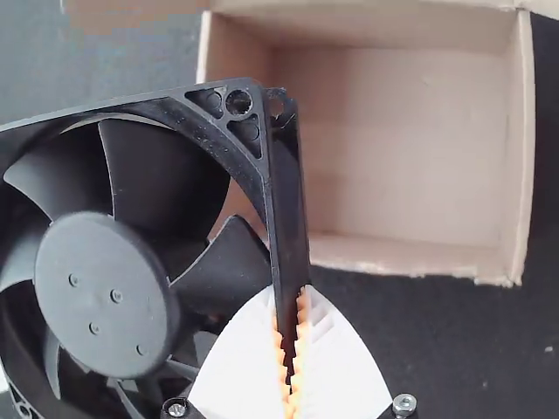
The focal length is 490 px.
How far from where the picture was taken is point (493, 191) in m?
0.28

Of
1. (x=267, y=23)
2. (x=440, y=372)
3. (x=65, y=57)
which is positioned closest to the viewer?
(x=267, y=23)

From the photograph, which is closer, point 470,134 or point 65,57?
point 470,134

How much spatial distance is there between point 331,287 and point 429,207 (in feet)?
0.28

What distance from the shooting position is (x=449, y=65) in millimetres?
280

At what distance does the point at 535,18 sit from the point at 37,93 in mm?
479

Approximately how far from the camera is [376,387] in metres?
0.11

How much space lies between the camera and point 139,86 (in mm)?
381

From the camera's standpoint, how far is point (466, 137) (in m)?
0.28

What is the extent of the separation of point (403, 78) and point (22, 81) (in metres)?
0.42

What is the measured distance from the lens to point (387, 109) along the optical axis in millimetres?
299

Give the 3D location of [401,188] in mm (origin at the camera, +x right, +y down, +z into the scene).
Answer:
(73, -20, 300)

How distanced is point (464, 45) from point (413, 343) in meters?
0.20

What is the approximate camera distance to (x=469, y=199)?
283 millimetres

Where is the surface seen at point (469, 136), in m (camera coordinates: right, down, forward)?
(0.115, -0.053, 0.280)

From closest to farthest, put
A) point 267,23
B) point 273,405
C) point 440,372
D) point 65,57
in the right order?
point 273,405
point 267,23
point 440,372
point 65,57

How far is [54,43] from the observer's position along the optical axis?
0.43m

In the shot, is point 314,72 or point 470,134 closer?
point 470,134

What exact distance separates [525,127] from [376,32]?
11.7 centimetres

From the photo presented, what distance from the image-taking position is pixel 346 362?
0.384 ft

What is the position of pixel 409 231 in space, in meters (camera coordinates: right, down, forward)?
(0.078, 0.008, 0.300)

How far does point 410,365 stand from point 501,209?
0.396ft

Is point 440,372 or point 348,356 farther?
point 440,372
